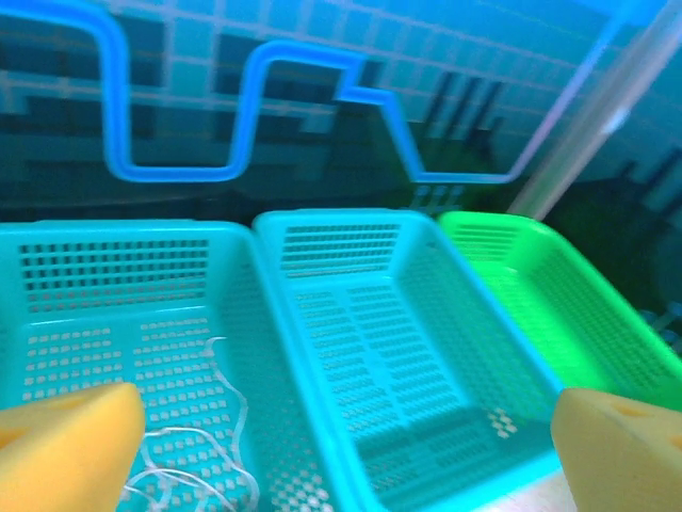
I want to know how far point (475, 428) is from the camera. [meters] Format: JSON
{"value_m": 0.479}

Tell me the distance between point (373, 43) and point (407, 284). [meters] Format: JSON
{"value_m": 0.325}

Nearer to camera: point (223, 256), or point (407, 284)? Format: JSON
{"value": "point (223, 256)"}

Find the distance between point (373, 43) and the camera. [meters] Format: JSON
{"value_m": 0.414}

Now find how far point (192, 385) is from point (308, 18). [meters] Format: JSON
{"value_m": 0.365}

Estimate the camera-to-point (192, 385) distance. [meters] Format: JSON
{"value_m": 0.412}

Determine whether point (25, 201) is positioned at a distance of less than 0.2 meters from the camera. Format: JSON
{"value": false}

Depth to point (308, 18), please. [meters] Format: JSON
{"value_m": 0.369}

